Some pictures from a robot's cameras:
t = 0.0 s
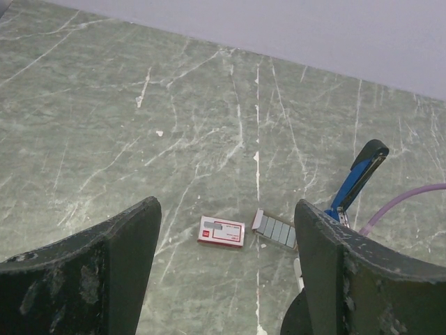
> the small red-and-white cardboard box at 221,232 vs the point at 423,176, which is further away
point at 423,176
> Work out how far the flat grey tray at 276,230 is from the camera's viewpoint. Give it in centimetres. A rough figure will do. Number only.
49
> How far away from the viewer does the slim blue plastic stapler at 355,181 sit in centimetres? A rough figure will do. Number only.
46
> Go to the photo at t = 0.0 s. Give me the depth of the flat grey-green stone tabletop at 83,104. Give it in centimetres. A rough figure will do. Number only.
53
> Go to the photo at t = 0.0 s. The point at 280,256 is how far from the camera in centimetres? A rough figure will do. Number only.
47
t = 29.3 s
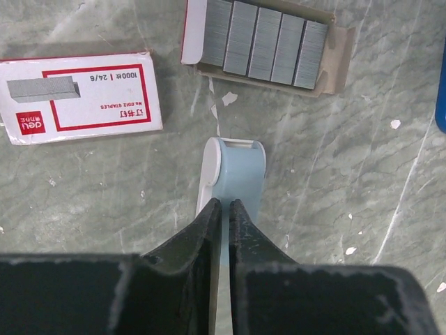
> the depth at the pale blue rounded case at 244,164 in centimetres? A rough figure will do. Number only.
15
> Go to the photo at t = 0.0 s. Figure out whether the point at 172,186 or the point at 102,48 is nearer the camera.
point at 172,186
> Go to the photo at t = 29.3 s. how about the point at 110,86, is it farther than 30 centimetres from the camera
No
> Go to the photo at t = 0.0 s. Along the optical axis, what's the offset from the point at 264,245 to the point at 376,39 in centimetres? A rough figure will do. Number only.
18
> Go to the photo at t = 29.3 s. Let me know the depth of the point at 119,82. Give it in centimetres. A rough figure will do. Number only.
14
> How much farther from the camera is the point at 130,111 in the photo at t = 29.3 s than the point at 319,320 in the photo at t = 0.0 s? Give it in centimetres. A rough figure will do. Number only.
4
